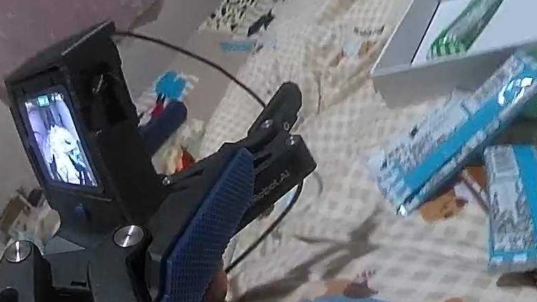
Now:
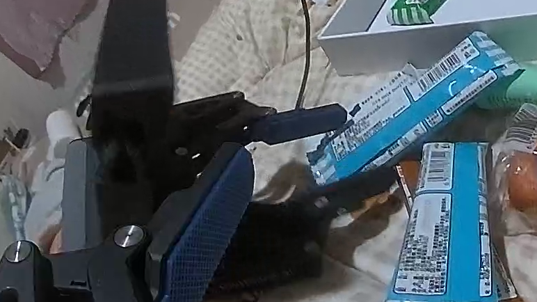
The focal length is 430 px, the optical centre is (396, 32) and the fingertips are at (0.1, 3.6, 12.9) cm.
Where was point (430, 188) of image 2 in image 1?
[502, 176]
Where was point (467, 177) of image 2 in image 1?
[528, 166]
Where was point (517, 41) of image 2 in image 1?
out of view
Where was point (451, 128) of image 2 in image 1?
[503, 136]
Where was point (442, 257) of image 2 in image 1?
[527, 221]
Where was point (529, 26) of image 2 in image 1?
out of view
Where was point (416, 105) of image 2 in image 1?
[474, 116]
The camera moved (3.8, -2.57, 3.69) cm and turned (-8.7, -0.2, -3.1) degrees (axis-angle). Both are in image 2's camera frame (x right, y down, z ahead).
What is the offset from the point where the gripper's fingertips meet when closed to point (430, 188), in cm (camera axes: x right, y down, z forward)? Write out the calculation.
Match in image 1: (502, 176)
Lens distortion: noticeable, but triangulation still works here
With the camera's turn undone = (502, 176) rotated by (8.7, 0.2, 3.1) degrees = (494, 112)
Parallax in y = 112 - 188 = -76 px
Pixels from centre = 112 - 32 = 80 px
Depth = (focal length * move down - pixels from centre * move ahead) / parallax = (430 * (-2.57) - 80 * 3.69) / (-76) = (-1105.1 - 295.2) / (-76) = -1400.3 / (-76) = 18.4 cm
Right of the camera ≈ 1.5 cm
Down from the camera ≈ 7.0 cm
From the fingertips = (right, down, depth) - fingertips = (1.5, 7.0, 18.4) - (0.1, 3.6, 12.9) = (1.4, 3.4, 5.5) cm
Between the fingers? no
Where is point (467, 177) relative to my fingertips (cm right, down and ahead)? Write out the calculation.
Match in image 1: (528, 166)
Lens distortion: noticeable, but triangulation still works here
With the camera's turn undone = (528, 166) rotated by (8.7, 0.2, 3.1) degrees = (519, 104)
Parallax in y = 104 - 177 = -73 px
Pixels from centre = 104 - 32 = 72 px
Depth = (focal length * move down - pixels from centre * move ahead) / parallax = (430 * (-2.57) - 72 * 3.69) / (-73) = (-1105.1 - 265.68) / (-73) = -1370.78 / (-73) = 18.8 cm
Right of the camera ≈ 3.3 cm
Down from the camera ≈ 6.7 cm
From the fingertips = (right, down, depth) - fingertips = (3.3, 6.7, 18.8) - (0.1, 3.6, 12.9) = (3.2, 3.1, 5.9) cm
Between the fingers? no
